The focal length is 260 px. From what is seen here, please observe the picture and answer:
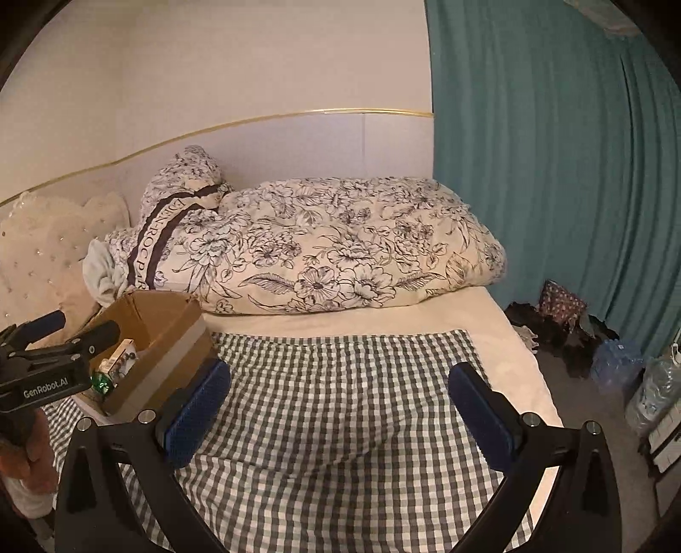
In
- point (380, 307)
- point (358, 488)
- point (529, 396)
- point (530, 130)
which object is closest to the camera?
point (358, 488)

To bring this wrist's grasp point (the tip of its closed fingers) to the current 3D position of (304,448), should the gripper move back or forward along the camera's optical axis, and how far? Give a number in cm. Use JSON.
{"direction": "forward", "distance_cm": 19.3}

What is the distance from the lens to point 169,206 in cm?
65.1

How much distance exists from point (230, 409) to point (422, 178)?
912 millimetres

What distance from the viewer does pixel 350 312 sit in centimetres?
62.9

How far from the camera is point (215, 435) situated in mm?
331

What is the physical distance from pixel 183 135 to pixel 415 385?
1.62 m

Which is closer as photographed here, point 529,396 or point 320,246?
point 529,396

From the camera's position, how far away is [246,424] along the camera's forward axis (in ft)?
1.16

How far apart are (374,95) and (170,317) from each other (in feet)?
3.93

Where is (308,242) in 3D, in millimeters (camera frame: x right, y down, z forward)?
(-79, -107, 648)

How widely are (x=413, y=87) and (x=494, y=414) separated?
4.359 ft

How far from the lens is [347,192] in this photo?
2.639 feet

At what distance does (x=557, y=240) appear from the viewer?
122.3 centimetres

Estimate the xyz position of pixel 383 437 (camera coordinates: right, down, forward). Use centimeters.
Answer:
(6.2, 21.5, 32.5)

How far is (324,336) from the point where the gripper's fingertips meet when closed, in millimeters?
436

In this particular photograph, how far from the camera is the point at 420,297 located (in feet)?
2.04

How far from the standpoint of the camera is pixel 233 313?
0.62 metres

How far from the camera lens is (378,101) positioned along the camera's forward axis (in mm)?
993

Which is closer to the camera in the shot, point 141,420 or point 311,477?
point 141,420

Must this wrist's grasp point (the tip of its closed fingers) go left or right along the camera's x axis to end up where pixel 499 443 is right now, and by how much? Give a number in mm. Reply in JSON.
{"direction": "right", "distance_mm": 51}

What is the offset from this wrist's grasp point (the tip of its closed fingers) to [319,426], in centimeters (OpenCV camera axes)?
(-3.3, 17.6, 22.9)

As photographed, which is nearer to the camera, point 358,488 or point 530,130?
point 358,488

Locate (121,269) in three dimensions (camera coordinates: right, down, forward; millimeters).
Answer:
(-660, -51, 590)

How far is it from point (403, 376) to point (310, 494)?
0.25 m

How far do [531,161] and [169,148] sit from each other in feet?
6.76

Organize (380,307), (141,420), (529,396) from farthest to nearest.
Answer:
1. (380,307)
2. (529,396)
3. (141,420)
